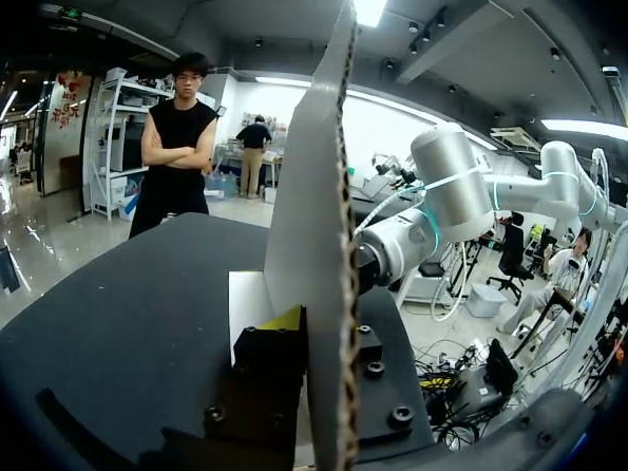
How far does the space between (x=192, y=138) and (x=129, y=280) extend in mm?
1008

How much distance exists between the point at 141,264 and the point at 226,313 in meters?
0.24

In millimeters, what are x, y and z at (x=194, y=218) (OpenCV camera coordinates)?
(-409, -57, 687)

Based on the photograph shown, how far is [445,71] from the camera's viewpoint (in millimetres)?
2831

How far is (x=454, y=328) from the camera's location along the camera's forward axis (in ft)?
4.90

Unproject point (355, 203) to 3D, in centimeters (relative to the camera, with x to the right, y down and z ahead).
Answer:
(27.8, -21.7, 147.8)

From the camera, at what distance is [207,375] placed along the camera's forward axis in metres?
0.22

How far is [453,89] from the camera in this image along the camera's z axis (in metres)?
3.32

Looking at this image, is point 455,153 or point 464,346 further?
point 464,346

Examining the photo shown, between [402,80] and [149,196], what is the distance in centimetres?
463.7

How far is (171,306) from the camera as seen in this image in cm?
30.6

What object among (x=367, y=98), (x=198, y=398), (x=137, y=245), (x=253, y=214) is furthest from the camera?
(x=367, y=98)

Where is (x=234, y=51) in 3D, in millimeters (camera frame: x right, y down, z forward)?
(-1726, -4049, 3428)

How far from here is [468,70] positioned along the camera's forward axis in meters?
2.40

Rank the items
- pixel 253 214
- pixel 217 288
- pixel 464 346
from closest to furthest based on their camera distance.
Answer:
pixel 217 288, pixel 464 346, pixel 253 214

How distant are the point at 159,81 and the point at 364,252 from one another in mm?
3799

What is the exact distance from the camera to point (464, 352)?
47.77 inches

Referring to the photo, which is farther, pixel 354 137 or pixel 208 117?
pixel 354 137

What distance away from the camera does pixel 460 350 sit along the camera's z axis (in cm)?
125.6

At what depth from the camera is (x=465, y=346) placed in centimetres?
128.7

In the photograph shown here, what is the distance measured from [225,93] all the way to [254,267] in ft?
15.95

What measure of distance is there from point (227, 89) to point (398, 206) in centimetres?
441.0

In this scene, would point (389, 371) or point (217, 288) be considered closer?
point (389, 371)
